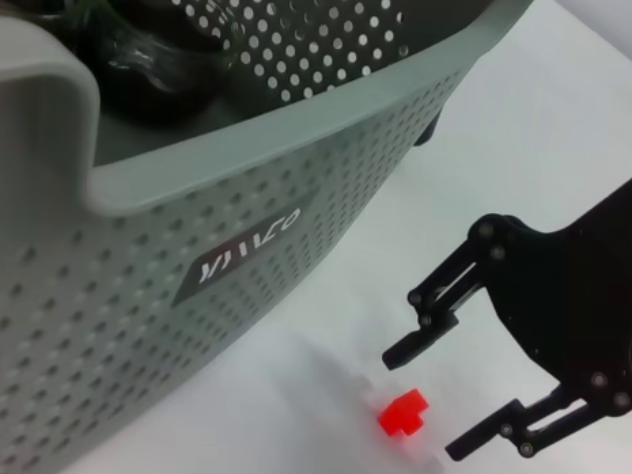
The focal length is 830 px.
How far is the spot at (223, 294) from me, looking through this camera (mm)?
About 246 mm
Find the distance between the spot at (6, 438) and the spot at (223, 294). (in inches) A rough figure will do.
About 3 in
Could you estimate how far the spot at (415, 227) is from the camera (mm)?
About 464 mm
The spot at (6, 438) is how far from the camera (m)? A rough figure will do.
About 0.20 m
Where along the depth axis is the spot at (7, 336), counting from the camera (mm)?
About 159 mm
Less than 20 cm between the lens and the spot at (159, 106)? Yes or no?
No
